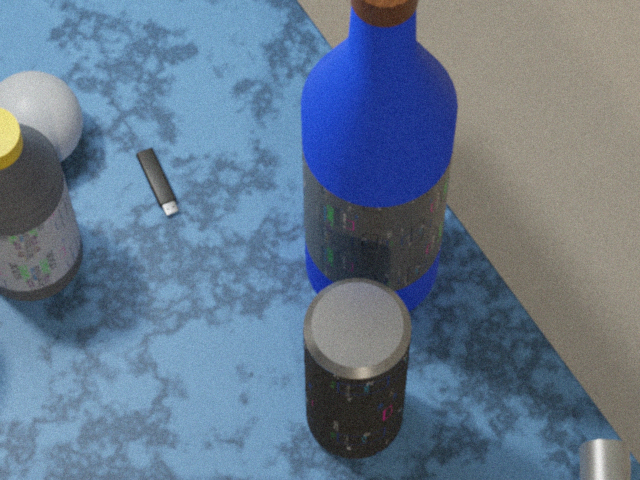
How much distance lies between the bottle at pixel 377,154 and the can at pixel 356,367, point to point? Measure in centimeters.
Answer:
around 10.5cm
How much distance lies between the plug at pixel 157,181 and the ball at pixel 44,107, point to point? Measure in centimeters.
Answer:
around 8.1cm
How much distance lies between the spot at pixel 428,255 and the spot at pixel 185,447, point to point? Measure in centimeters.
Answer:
around 17.0cm
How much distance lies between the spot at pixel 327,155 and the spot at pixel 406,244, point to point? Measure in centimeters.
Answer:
around 9.8cm
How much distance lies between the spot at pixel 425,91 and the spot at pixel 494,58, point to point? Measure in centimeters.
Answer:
around 97.4cm
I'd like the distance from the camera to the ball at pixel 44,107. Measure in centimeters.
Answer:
around 109.7cm
